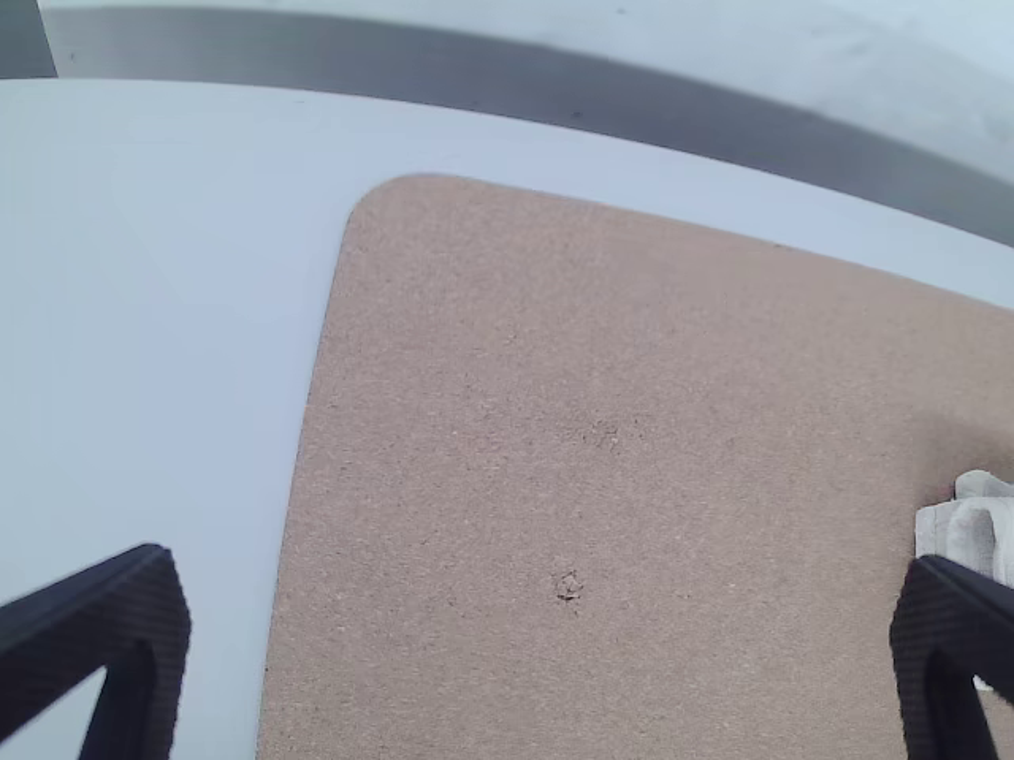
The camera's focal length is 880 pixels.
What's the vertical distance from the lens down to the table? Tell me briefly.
The camera is at 35.7 centimeters.
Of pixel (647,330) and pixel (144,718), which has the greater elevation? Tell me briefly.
It's pixel (144,718).
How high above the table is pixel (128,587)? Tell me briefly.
Its height is 26.7 centimeters.
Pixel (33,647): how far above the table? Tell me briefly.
Its height is 28.5 centimeters.
